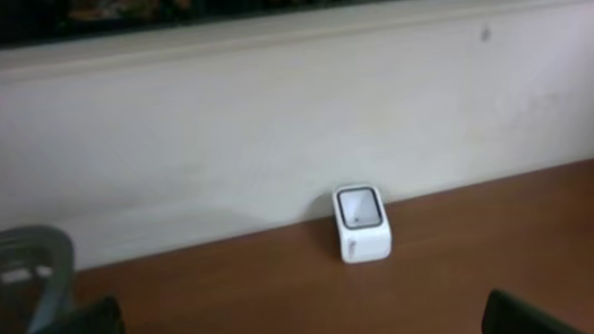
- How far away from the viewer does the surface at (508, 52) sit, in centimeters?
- 65.0 centimeters
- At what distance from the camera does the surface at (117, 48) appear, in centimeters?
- 51.8 centimeters
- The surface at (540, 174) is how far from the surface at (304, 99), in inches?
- 23.2 inches
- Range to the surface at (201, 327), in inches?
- 22.6 inches
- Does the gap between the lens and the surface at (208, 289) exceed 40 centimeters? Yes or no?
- yes
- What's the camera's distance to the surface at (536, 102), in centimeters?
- 72.9 centimeters
